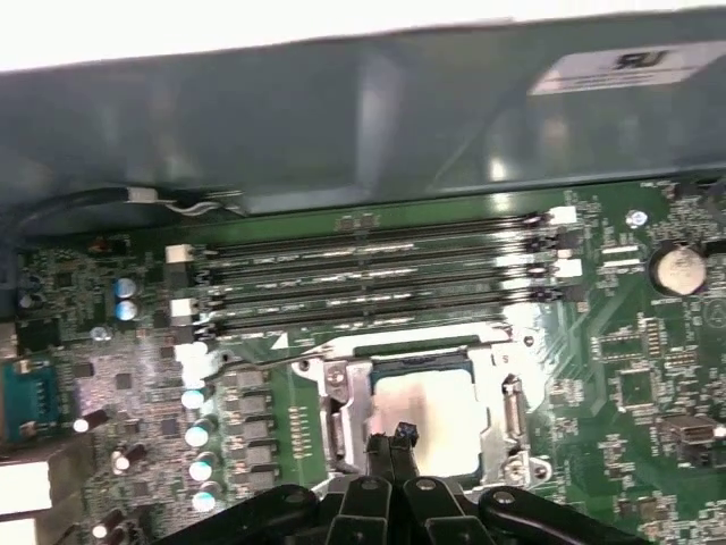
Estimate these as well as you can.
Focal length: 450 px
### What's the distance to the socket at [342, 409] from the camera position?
0.182 m.

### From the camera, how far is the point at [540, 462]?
It's about 0.190 m away.

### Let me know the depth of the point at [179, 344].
0.171 m, roughly.

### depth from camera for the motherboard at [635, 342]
Estimated at 0.192 m.

